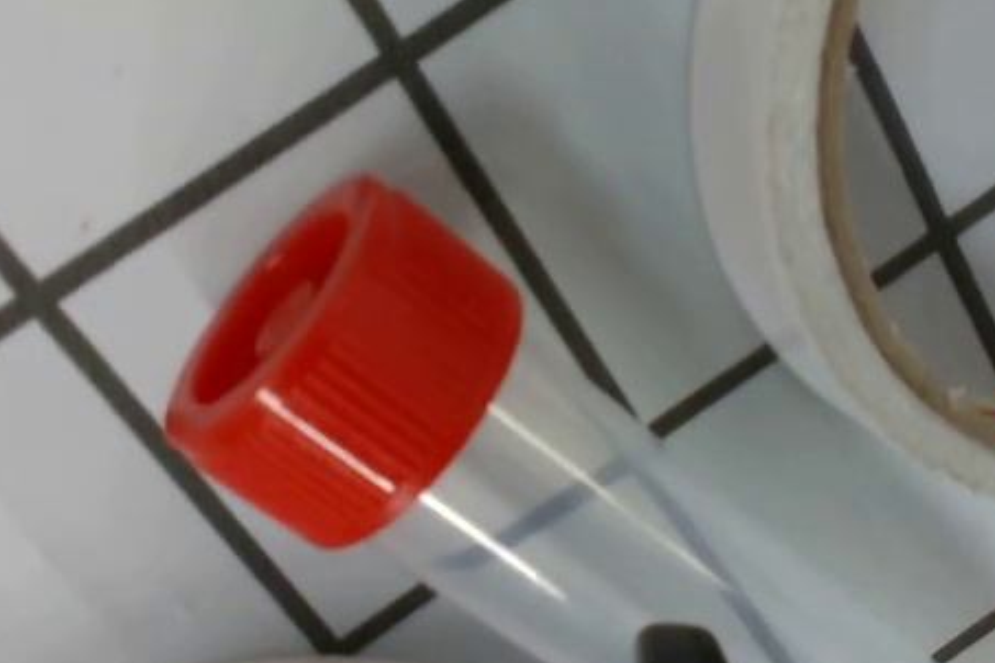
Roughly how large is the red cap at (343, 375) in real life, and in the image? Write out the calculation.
True size ≈ 2.7 cm
Opposite edges: (257, 504), (443, 227)
Size in pixels = sqrt((443 - 257)^2 + (504 - 227)^2) = 334 px
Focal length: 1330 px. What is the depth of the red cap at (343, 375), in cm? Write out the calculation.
Depth = focal length * true size / size in pixels = 1330 * 2.7 / 334 = 10.8 cm
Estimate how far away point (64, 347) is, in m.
0.121
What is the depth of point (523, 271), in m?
0.130
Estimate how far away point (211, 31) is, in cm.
11.6
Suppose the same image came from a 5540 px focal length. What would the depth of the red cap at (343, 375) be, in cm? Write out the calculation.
Depth = focal length * true size / size in pixels = 5540 * 2.7 / 334 = 44.8 cm
